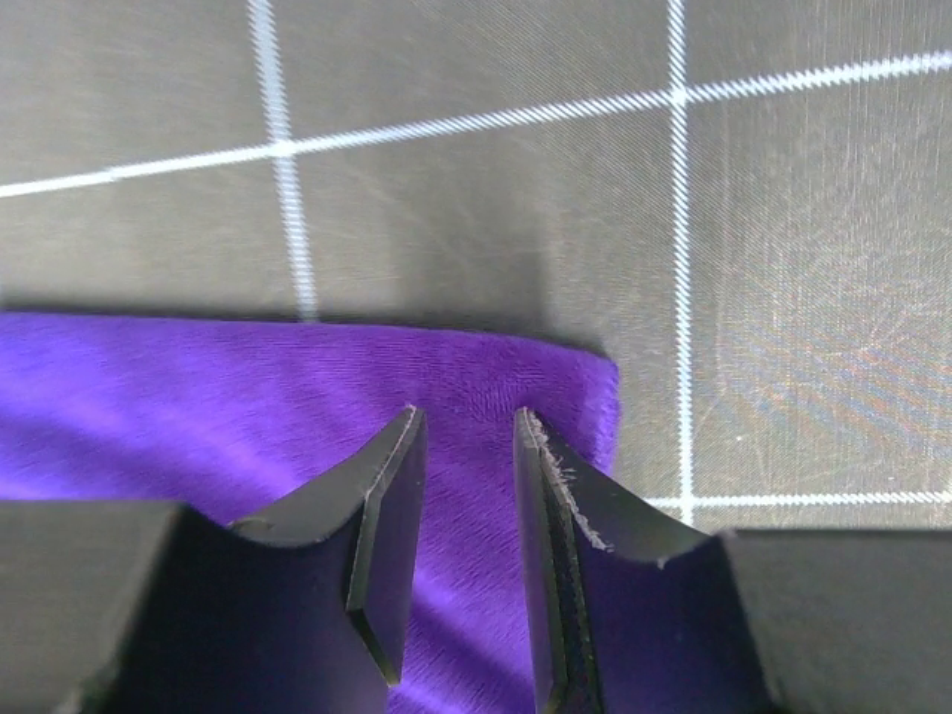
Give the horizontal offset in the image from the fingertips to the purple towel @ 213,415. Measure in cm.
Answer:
Left by 7.5 centimetres
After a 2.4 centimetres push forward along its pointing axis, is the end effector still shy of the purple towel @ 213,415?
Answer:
Nope
